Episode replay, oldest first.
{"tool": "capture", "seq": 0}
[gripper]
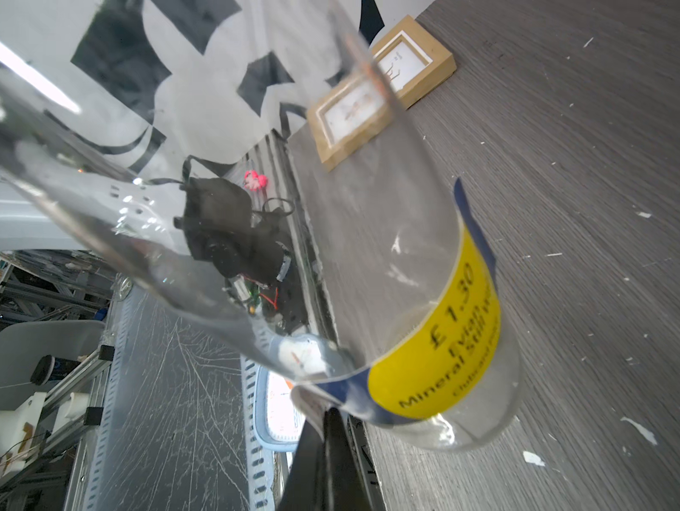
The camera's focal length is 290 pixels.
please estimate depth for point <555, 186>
0.249 m.
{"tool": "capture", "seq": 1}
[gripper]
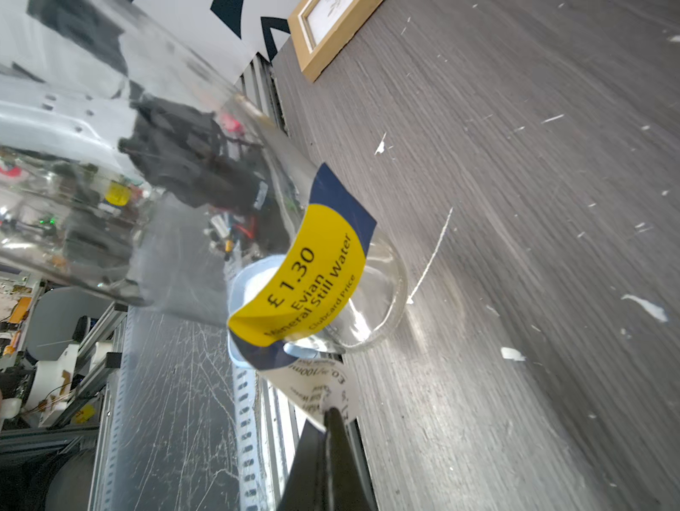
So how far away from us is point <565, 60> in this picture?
0.189 m.
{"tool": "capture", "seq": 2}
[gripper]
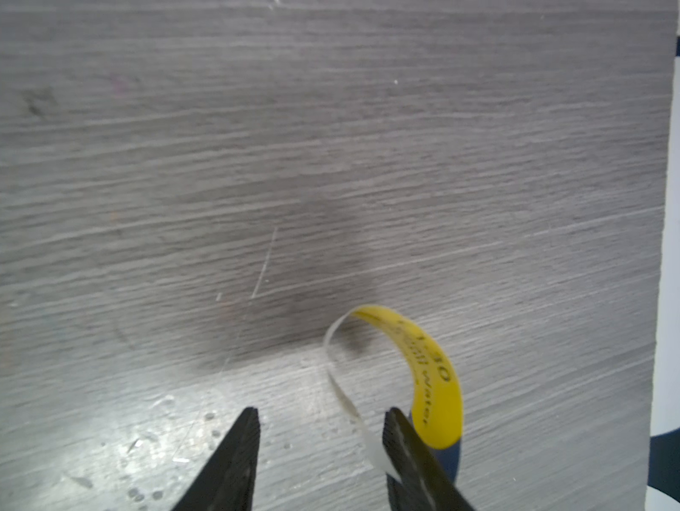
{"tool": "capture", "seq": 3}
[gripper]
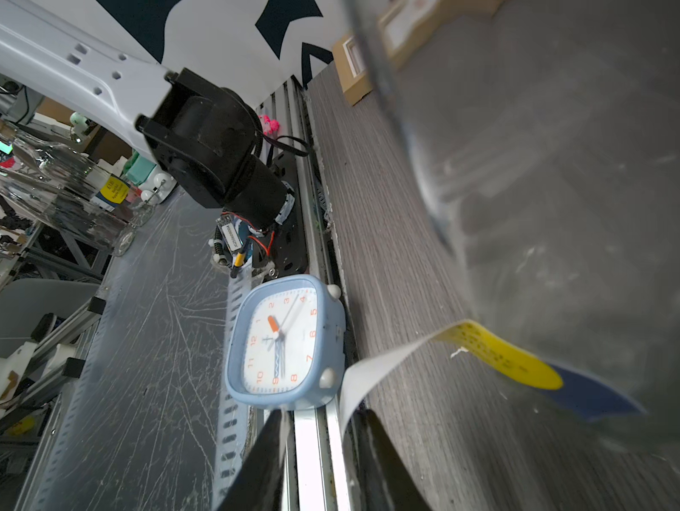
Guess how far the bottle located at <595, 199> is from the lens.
0.171 m.
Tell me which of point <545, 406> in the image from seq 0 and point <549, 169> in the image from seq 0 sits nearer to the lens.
Point <545, 406> in the image from seq 0.
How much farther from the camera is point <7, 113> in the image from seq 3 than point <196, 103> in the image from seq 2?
0.430 m.
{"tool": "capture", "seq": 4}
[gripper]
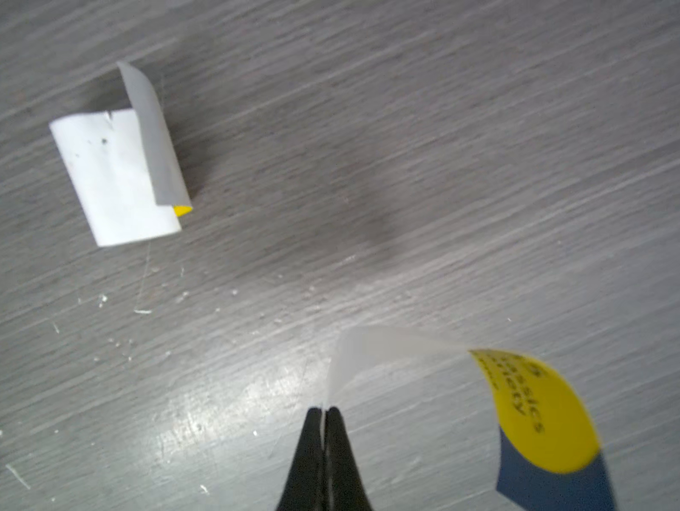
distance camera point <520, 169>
0.136 m.
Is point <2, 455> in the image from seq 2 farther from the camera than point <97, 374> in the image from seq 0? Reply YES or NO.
NO.
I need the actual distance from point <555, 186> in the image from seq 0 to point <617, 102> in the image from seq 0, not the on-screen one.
0.080 m.
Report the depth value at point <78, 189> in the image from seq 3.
0.559 m.
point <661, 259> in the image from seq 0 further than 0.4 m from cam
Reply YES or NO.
NO.
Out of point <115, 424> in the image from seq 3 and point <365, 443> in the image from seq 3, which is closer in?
Point <365, 443> in the image from seq 3.
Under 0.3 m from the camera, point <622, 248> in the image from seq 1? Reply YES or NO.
YES.
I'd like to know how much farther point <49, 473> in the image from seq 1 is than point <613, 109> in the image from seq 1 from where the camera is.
0.493 m.
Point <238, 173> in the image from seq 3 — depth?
0.263 m.
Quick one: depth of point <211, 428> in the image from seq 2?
0.110 m.
